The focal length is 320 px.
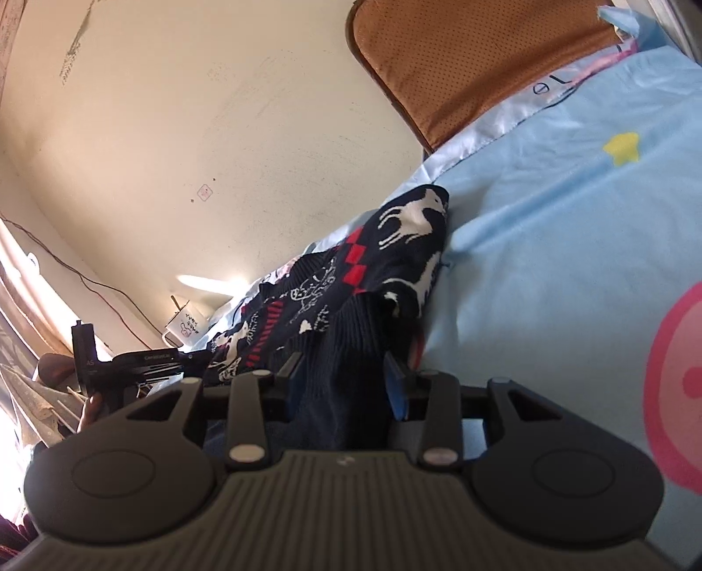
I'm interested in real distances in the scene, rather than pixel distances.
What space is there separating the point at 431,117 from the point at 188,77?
391 mm

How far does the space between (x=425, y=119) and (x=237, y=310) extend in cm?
46.3

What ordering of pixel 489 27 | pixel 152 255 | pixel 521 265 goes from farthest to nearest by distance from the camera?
pixel 152 255
pixel 489 27
pixel 521 265

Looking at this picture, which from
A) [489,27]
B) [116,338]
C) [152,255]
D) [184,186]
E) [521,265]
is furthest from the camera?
[116,338]

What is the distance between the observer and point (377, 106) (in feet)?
1.32

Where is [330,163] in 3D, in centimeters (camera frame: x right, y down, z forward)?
(-1.9, -18.0, 47.4)

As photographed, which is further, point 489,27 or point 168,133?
point 168,133

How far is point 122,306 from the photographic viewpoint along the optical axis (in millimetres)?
838

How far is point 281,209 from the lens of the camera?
1.787 ft

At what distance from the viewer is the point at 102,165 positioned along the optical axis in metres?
0.56

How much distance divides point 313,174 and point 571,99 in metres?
0.38

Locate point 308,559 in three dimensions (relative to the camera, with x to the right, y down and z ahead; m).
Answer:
(-0.005, 0.038, 0.033)

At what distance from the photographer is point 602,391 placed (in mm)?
83

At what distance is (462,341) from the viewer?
154 millimetres

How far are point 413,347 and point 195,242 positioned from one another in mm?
587

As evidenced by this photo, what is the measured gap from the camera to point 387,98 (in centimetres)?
38.3

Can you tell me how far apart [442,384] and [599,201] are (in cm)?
14.2

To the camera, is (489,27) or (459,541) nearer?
(459,541)

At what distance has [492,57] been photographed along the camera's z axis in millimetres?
303

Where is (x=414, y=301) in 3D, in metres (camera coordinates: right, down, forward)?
(0.039, 0.011, 0.177)

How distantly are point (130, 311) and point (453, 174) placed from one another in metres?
0.96

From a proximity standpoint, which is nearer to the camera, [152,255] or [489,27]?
[489,27]

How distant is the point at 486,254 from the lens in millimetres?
185
